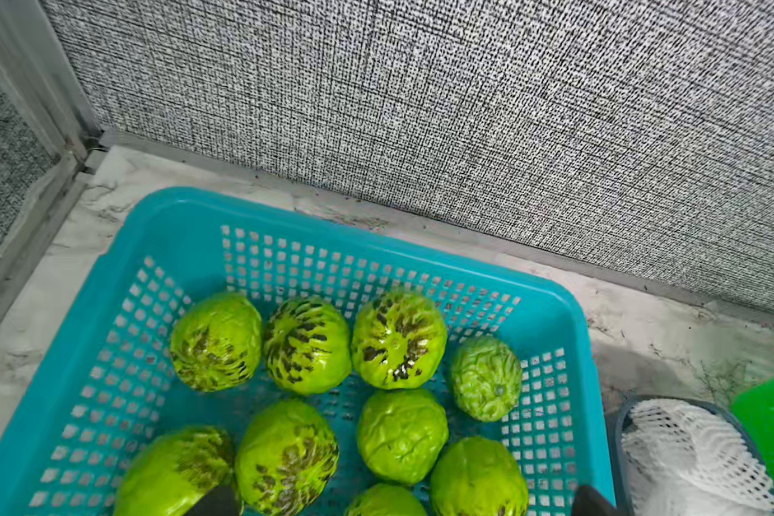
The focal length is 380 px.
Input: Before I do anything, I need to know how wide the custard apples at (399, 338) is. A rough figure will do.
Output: 70 millimeters.
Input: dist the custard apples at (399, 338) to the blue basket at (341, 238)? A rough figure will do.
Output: 84 millimeters.
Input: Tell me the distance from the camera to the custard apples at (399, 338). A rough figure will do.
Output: 277 millimeters.
